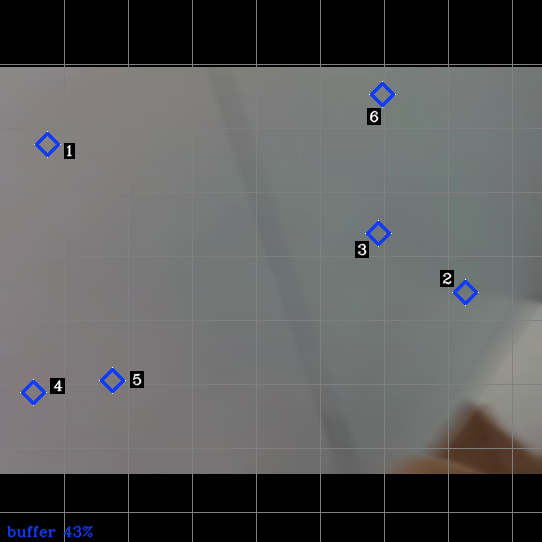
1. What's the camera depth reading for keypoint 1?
About 25.0 centimetres
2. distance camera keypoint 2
About 58.0 centimetres
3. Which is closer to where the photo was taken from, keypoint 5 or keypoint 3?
Keypoint 5
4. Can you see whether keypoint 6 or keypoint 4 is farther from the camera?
Keypoint 6
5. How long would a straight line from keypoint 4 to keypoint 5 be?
About 4.2 centimetres
